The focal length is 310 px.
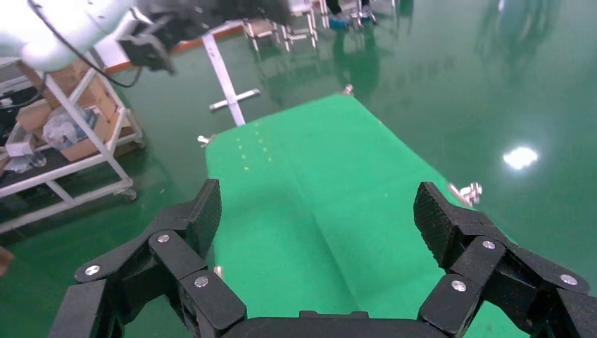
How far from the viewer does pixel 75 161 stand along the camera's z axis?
2114 mm

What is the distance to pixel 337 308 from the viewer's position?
0.68 metres

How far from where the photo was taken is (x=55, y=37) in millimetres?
513

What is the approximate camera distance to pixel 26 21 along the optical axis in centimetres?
49.4

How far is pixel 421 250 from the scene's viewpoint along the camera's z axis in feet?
2.40

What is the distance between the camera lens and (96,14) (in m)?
0.52

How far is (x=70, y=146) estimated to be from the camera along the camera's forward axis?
204.6 centimetres
